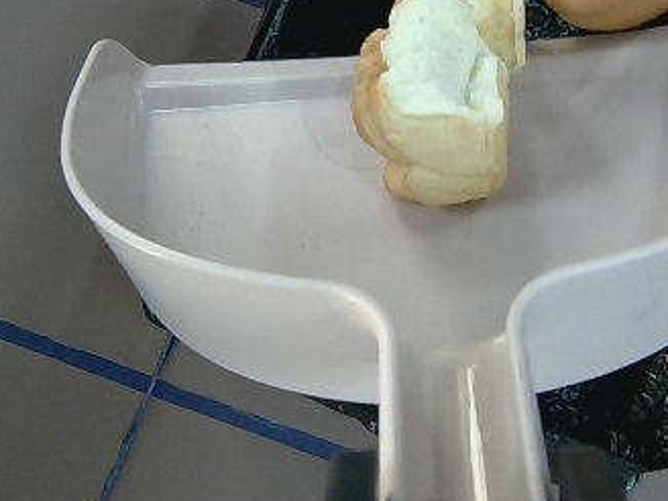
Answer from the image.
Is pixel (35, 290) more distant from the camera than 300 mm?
Yes

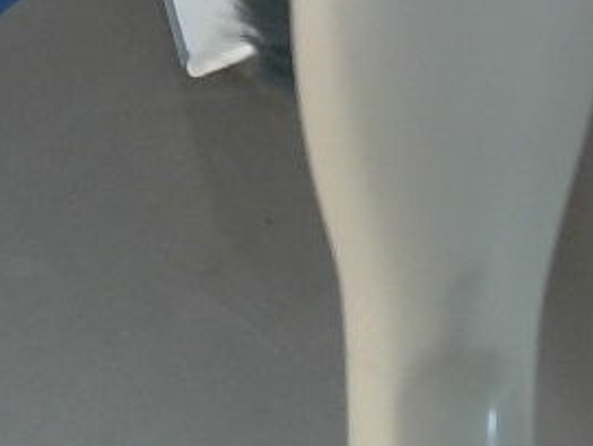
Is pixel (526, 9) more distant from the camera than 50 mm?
Yes

